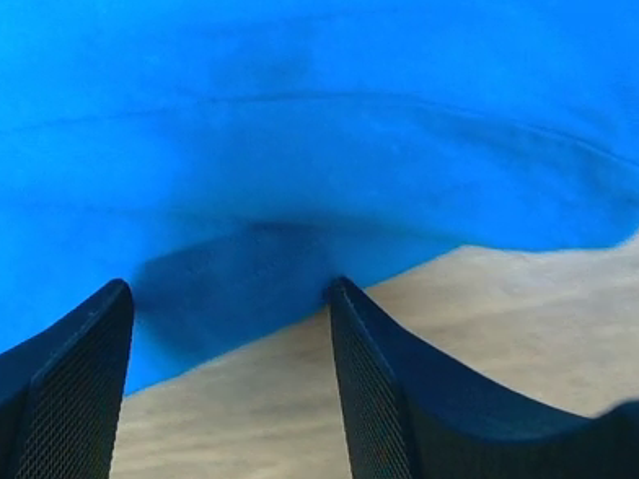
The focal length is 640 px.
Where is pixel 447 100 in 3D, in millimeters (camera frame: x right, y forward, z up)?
(26, 133, 29)

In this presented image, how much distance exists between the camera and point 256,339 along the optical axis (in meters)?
0.159

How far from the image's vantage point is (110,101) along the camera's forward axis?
0.445 feet

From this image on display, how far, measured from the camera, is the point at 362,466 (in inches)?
4.37

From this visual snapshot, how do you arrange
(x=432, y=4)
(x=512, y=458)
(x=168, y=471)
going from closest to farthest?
(x=512, y=458), (x=432, y=4), (x=168, y=471)

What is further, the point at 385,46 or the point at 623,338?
the point at 623,338

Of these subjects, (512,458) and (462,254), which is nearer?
(512,458)

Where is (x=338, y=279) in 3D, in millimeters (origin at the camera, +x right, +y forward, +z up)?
(4, 149, -9)

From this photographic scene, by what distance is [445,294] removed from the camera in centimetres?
15.2

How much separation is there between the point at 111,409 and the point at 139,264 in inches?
1.59

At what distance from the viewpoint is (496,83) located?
0.433ft

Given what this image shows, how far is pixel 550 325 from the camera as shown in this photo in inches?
6.03

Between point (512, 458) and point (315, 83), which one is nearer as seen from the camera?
point (512, 458)

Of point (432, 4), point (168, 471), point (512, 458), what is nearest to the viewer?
point (512, 458)

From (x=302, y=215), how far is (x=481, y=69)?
49 mm

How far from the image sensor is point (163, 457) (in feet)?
0.569

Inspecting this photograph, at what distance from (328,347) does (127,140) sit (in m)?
0.069

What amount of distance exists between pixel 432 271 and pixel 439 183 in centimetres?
2.2

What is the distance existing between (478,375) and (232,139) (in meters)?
0.073

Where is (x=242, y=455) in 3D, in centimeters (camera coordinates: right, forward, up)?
(-2.1, 17.2, -5.8)

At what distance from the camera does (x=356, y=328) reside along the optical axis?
0.382ft

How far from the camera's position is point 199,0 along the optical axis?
12.7cm

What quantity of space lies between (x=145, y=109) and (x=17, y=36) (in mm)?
32
